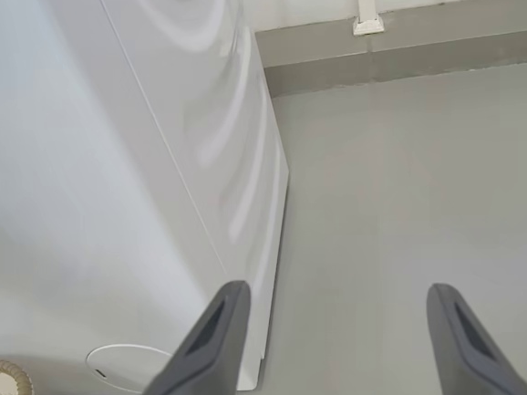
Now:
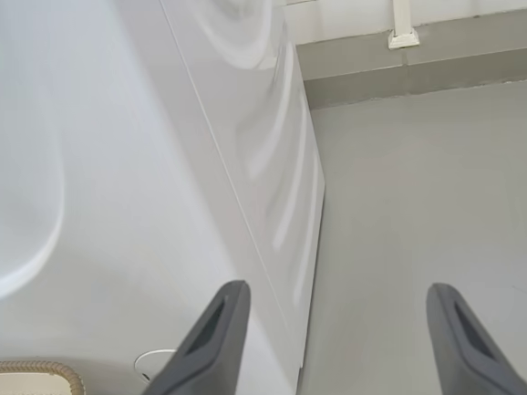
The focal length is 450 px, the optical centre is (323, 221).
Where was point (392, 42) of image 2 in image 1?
[357, 28]
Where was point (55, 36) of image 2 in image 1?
out of view
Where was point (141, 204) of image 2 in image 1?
[79, 193]
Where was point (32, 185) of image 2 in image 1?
out of view
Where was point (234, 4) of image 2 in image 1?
out of view
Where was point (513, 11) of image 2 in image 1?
out of view
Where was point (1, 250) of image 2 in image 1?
out of view
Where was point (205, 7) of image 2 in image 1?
out of view
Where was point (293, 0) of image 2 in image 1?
out of view
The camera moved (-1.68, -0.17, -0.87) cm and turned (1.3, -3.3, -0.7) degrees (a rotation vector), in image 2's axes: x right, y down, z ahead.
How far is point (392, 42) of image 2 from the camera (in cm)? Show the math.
In image 1: (357, 28)
Lens distortion: small
Corrected for the turn = (357, 28) rotated by (-1.3, 3.3, 0.7) degrees = (385, 39)
Shift in x = 385 - 392 = -7 px, too small to triangulate
Estimated depth: about 101.3 cm
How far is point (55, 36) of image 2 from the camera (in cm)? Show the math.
In image 1: out of view, so can't triangulate
Estimated depth: about 23.7 cm
